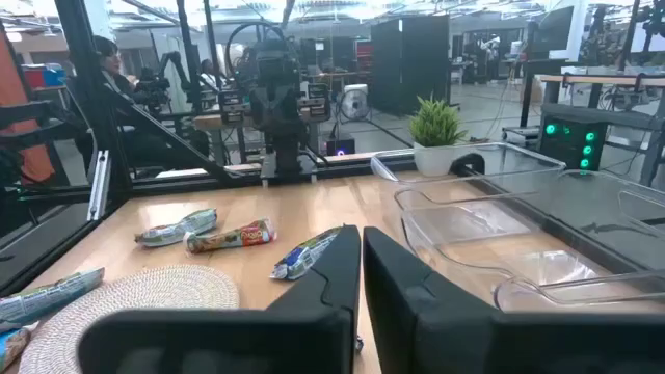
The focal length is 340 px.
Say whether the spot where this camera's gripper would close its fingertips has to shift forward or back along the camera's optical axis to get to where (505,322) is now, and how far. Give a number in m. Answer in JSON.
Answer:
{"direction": "back", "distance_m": 0.072}

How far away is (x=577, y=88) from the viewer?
3431 millimetres

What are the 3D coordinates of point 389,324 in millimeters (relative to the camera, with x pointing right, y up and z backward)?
(13, -32, -79)

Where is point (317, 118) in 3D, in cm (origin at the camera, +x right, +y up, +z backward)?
(-2.6, 11.8, -58.8)

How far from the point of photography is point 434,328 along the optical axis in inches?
2.18

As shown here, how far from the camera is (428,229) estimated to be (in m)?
0.511

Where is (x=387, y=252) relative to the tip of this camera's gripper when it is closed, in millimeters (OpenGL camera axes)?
(3, 2, 25)

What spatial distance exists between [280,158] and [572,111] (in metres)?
3.454

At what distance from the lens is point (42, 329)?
0.342 meters

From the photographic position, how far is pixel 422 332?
0.059 meters

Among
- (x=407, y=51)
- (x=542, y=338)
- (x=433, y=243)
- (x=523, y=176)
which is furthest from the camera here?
(x=407, y=51)

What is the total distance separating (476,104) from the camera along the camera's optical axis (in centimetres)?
473.5

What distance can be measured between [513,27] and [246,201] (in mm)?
4705

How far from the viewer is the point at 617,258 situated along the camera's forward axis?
390 mm

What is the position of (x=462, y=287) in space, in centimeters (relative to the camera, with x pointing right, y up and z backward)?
(14.5, -11.2, -37.5)

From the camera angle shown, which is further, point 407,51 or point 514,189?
point 407,51

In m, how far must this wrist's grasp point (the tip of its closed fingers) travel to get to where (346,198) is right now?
0.538

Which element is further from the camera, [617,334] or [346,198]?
[346,198]

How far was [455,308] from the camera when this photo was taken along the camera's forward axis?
58 millimetres

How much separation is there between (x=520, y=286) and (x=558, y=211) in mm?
190

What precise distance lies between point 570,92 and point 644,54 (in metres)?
0.609

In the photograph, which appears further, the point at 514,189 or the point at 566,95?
the point at 566,95

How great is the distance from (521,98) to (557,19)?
1043 millimetres

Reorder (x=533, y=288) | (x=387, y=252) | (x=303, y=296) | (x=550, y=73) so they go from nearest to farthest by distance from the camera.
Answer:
(x=303, y=296), (x=387, y=252), (x=533, y=288), (x=550, y=73)

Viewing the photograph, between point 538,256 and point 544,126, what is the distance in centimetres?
351.9

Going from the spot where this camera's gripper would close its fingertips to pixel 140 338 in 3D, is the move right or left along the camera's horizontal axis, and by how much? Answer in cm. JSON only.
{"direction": "left", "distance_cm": 3.0}

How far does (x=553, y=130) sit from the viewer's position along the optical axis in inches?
127.16
